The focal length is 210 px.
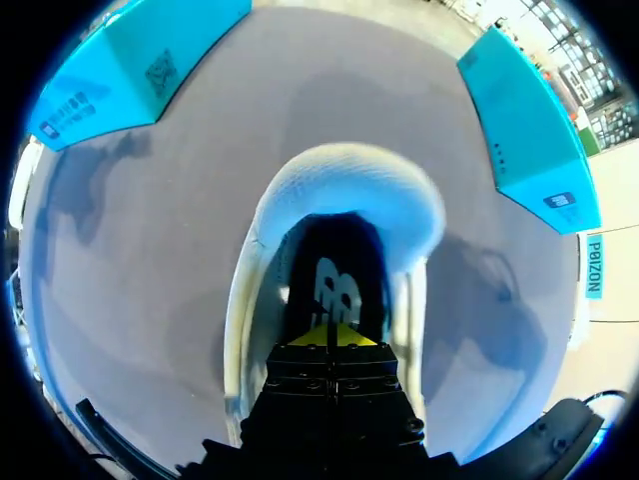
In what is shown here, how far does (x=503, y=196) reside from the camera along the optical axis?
0.21 meters

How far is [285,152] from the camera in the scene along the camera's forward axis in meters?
0.16

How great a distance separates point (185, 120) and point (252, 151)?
3.51 inches

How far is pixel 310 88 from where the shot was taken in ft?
0.55

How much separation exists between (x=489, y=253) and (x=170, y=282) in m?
0.32

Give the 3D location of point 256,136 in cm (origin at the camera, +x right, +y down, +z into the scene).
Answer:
(-6.5, -9.2, 15.2)

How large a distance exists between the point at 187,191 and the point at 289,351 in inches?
5.68

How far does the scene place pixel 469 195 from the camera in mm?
195

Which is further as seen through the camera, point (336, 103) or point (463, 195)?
point (463, 195)

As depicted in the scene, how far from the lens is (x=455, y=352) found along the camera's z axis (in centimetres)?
17.3

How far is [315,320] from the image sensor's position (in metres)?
0.11

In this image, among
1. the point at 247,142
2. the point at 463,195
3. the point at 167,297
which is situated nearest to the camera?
the point at 167,297

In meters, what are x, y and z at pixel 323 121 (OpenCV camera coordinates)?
(-0.009, -0.112, 0.166)

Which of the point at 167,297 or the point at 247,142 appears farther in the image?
the point at 247,142

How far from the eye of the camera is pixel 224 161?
0.473 ft

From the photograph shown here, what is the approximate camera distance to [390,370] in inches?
2.79

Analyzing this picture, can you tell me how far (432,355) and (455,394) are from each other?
0.280ft

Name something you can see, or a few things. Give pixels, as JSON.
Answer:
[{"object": "dark insole", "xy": [336, 288]}, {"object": "white tongue", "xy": [349, 184]}]
